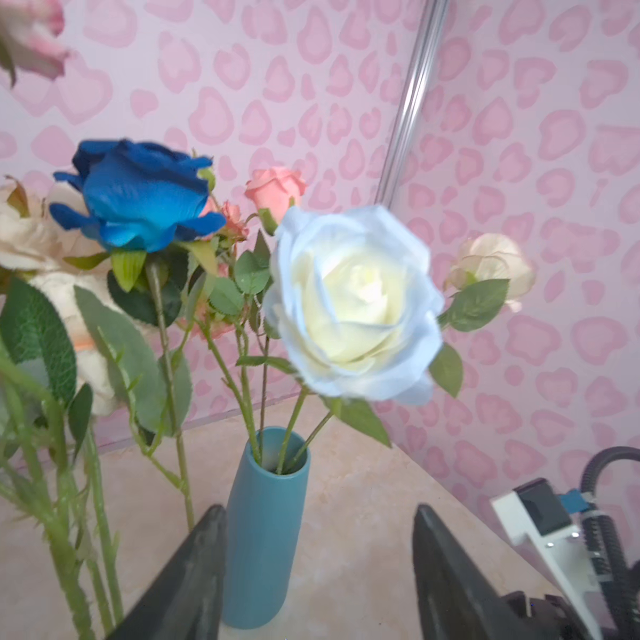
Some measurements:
To slide the dark blue bloom toward the vase, which way do I push it, right or left, from the camera's view?
Answer: right
If the two objects switched spots, which would shift right in the camera's view, the dark blue bloom or the vase?
Answer: the dark blue bloom
If paint floods the photo upward from the bottom, does the vase stay clear of it longer than the dark blue bloom?
Answer: no
